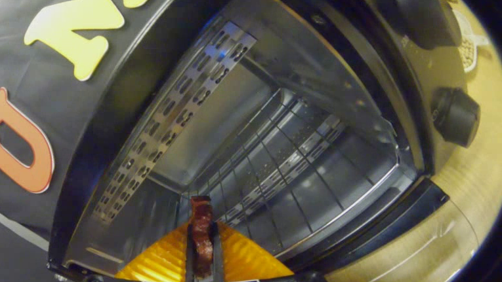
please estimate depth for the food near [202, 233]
0.114 metres
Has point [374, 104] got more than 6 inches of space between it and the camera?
No
